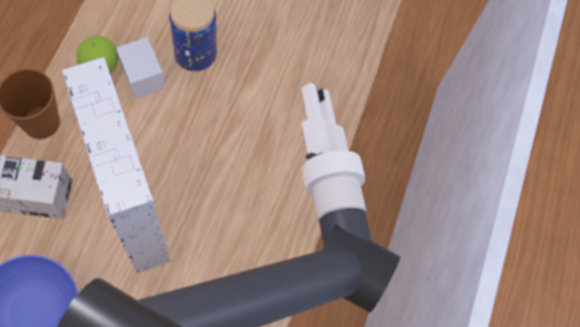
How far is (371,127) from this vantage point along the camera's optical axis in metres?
1.862

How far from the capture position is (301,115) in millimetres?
1140

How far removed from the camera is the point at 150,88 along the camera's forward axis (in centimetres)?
111.6

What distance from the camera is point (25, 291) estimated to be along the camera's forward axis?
98.2 cm

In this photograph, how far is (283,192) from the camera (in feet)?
3.557

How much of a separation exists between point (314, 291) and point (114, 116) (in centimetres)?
31.3

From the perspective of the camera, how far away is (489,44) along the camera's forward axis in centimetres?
134.7

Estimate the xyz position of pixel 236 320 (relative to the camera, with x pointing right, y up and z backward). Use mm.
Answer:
(-54, -158, -685)

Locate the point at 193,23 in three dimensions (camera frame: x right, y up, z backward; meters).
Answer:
(-0.148, 0.214, -1.035)

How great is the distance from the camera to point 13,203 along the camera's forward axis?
98.2cm

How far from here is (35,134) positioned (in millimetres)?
1058

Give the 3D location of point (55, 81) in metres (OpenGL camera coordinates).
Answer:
(-0.399, 0.140, -1.126)

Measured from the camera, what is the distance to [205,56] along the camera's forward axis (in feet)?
3.660
